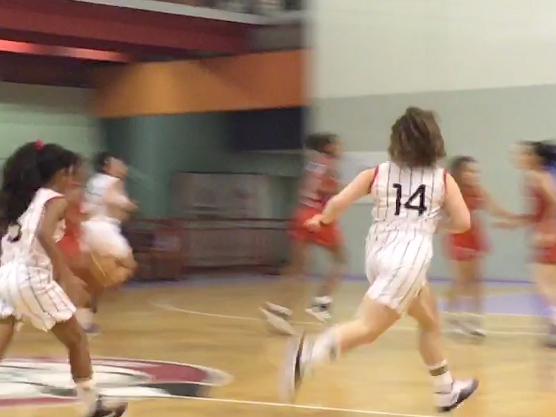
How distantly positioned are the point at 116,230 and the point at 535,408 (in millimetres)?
5769

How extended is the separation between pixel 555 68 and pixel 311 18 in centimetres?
430

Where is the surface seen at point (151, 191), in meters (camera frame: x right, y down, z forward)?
(-2.42, -0.32, 24.34)

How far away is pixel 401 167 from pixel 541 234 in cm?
393

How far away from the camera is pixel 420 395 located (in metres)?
7.76

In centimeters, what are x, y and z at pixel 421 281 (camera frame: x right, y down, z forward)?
(75, 38, 668)

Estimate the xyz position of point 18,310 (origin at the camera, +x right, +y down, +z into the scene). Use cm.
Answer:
(-128, 50, 627)

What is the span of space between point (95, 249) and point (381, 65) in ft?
32.3

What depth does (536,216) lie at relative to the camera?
10277 millimetres

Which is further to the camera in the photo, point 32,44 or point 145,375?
point 32,44

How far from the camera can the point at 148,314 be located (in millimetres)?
14317

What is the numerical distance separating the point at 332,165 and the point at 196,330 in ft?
6.76

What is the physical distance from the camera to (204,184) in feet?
79.9

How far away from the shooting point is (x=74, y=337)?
20.6 feet

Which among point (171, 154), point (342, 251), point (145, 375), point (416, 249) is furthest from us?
point (171, 154)

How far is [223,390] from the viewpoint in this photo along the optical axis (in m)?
7.94

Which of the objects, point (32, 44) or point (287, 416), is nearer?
point (287, 416)

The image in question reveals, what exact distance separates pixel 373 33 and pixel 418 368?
485 inches

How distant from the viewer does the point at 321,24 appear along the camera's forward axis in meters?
21.2

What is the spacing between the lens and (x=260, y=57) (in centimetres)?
2145

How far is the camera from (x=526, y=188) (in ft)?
34.4

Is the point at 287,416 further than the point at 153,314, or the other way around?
the point at 153,314

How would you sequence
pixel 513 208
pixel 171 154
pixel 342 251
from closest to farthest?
pixel 342 251 → pixel 513 208 → pixel 171 154
